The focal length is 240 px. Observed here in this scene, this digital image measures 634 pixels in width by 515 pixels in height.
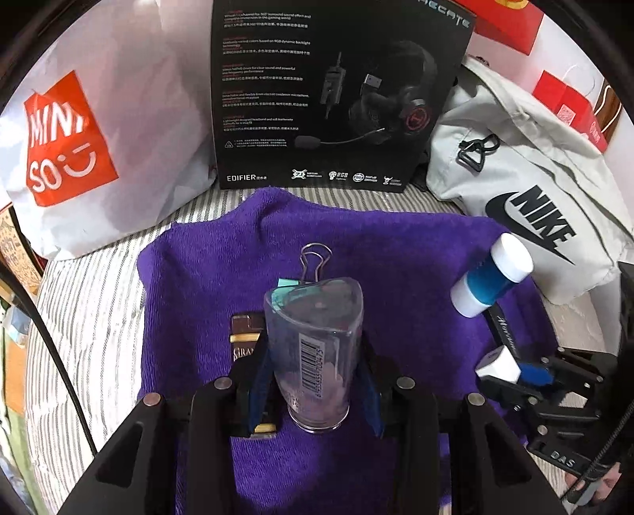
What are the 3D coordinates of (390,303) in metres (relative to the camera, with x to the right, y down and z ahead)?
(0.058, 0.022, 0.174)

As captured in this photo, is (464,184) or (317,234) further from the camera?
(464,184)

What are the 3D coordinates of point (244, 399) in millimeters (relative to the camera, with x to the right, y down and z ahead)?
(-22, 40, 69)

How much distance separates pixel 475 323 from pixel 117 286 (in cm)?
30.7

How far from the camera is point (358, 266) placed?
18.6 centimetres

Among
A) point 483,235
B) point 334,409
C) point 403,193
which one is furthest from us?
point 403,193

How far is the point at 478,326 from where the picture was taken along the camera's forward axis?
6.85 inches

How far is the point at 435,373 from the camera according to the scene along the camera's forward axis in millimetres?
149

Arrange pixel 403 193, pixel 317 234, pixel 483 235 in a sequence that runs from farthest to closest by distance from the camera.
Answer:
pixel 403 193
pixel 483 235
pixel 317 234

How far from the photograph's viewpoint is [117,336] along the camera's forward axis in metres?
0.134

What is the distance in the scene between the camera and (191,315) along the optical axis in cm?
14.1

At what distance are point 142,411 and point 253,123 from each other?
0.666 ft

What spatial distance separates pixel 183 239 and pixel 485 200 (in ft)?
0.945

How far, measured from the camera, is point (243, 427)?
0.204 ft

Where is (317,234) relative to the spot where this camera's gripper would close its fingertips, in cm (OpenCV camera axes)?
(0.4, -6.4, 4.3)

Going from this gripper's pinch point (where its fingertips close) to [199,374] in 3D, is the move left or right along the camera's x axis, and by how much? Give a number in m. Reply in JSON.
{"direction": "left", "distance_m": 0.068}

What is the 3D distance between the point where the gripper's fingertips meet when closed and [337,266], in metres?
0.069

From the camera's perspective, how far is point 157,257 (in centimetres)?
13.4

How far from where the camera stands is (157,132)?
119mm

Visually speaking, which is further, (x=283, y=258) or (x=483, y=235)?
(x=483, y=235)

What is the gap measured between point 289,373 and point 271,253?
0.335ft

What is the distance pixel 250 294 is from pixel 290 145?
0.438 ft

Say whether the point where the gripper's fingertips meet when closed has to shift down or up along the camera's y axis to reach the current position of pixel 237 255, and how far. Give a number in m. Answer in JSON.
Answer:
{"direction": "up", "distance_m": 0.048}

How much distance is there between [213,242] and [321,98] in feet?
0.459

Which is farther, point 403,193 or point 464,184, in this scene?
point 403,193

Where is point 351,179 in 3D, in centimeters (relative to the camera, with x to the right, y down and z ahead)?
(3.9, -9.9, 23.6)

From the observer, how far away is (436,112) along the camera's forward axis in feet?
0.559
